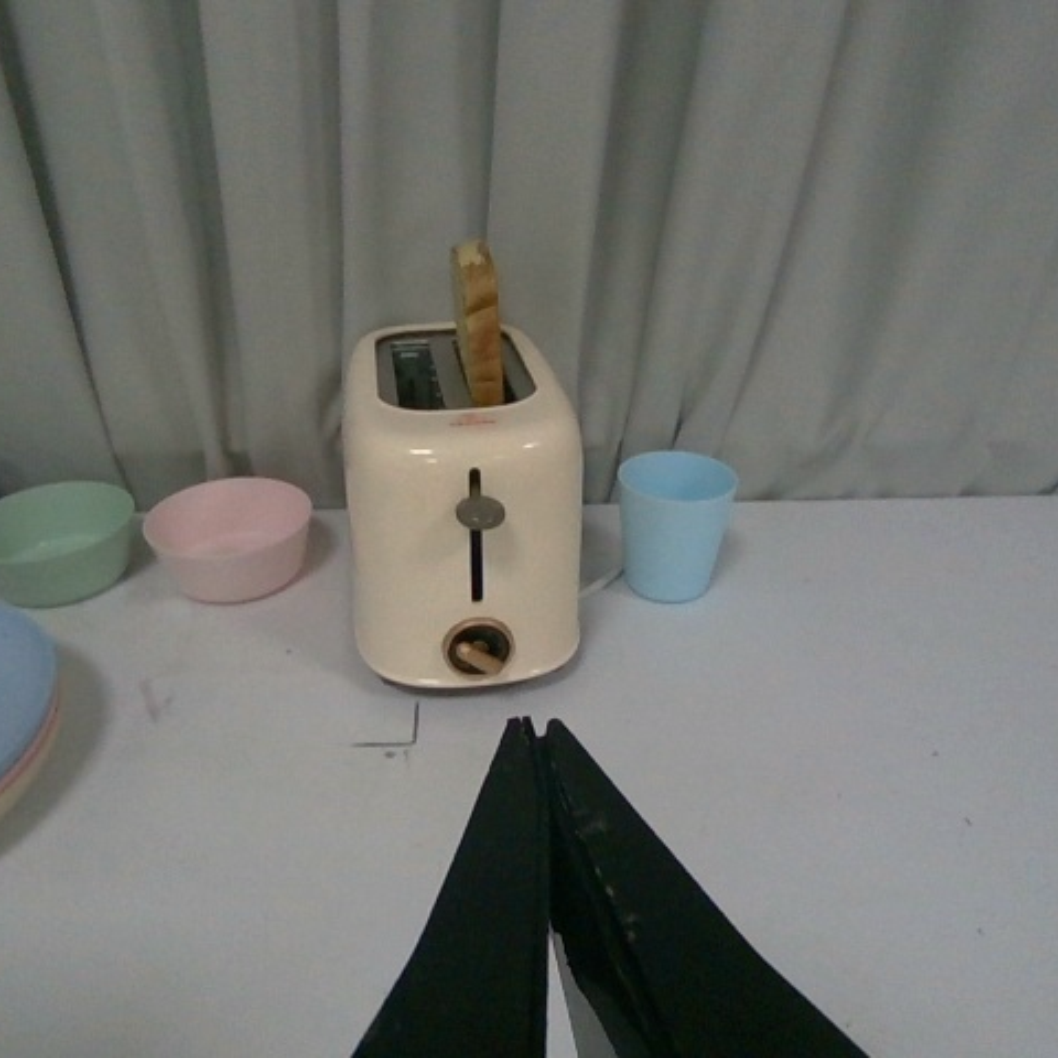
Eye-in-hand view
**Question:** If you removed whichever of the pale blue cup or the toaster is further right in the image, which would remain?
**Answer:** the toaster

**Question:** From the camera's view, is it untrue that the pale blue cup is not to the right of the toaster?
**Answer:** yes

